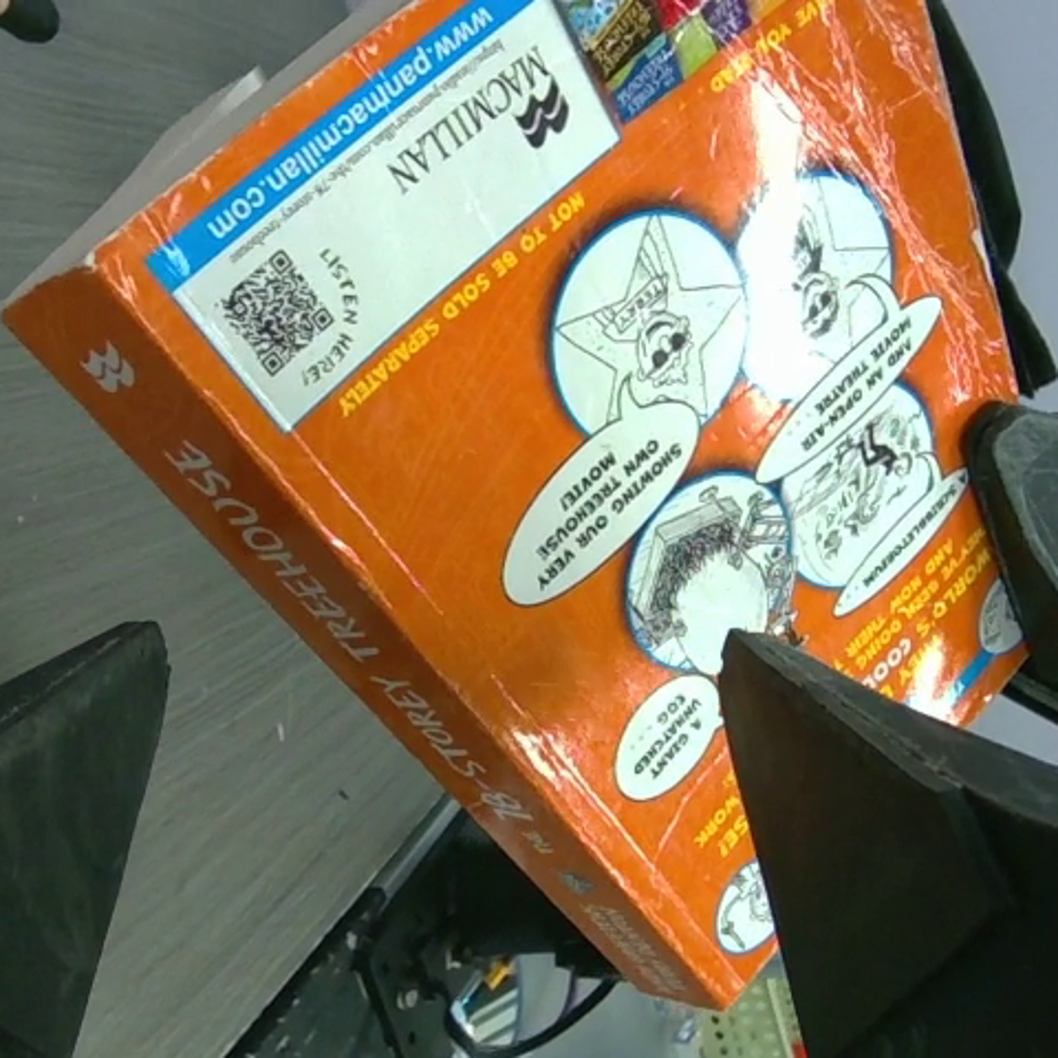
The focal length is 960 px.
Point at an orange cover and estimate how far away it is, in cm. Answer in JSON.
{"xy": [530, 347], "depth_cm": 13.9}
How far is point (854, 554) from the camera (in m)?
0.184
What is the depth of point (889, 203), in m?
0.166
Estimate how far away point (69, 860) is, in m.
0.114
